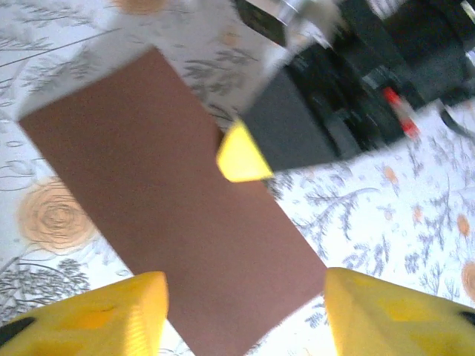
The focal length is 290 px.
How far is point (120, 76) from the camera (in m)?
0.194
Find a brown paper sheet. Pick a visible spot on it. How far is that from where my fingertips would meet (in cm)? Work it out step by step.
Where the fingertips would meet: at (245, 284), depth: about 9.4 cm
Brown paper sheet: at (130, 142), depth: about 18.4 cm
Ahead = object depth - fingertip depth = 18.4 - 9.4 = 9.0 cm
Right of the fingertips: about -7.1 cm
Down from the fingertips: about -5.7 cm
Distance = sqrt(ahead^2 + right^2 + down^2) = sqrt(9.0^2 + (-7.1)^2 + (-5.7)^2) = 12.8 cm
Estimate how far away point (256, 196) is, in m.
0.203
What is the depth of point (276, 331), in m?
0.190
